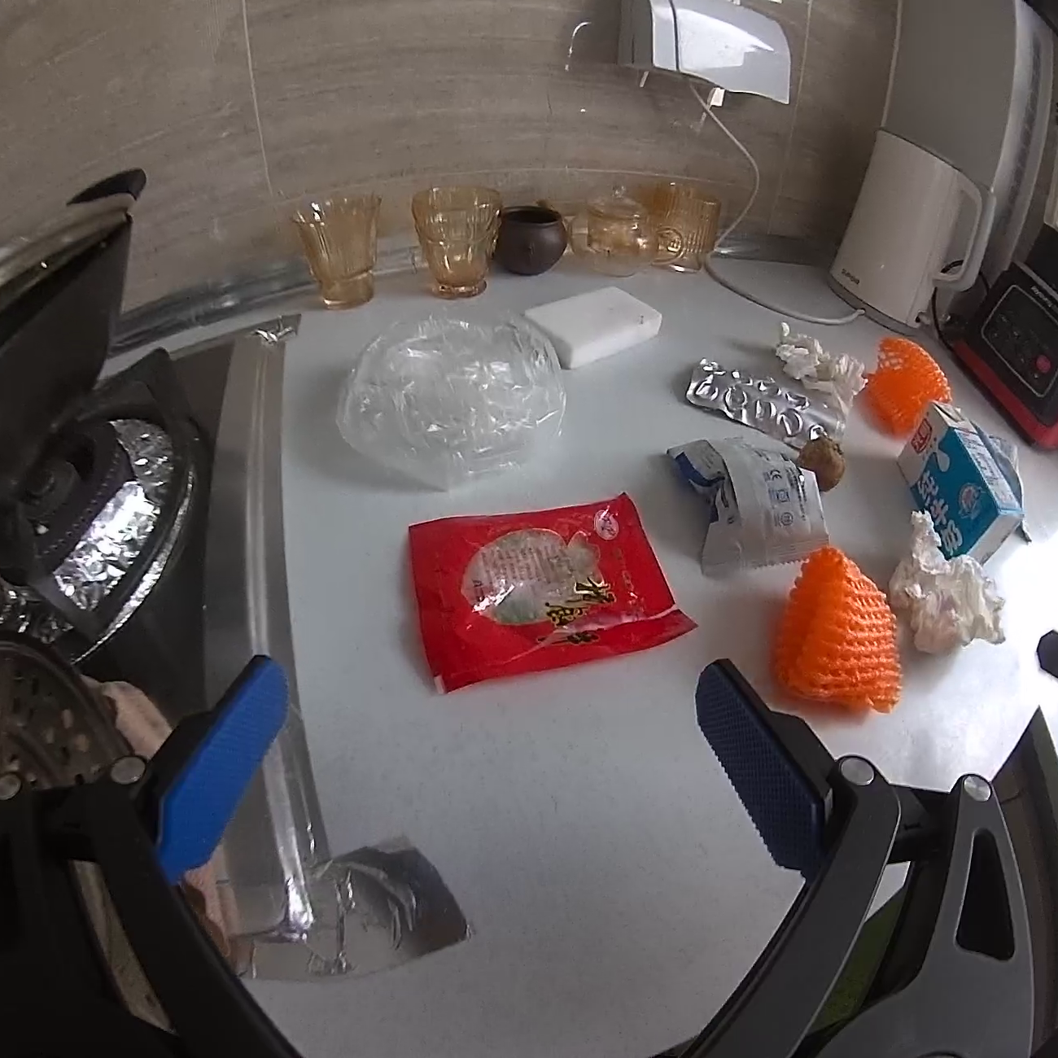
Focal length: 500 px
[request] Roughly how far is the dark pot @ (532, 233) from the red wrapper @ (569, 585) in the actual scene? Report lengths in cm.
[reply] 33.0 cm
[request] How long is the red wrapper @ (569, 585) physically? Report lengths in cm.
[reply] 11.5 cm
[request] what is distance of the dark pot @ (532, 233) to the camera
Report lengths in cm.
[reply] 38.6 cm
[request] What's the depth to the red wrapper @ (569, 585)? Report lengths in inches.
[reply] 8.8 in
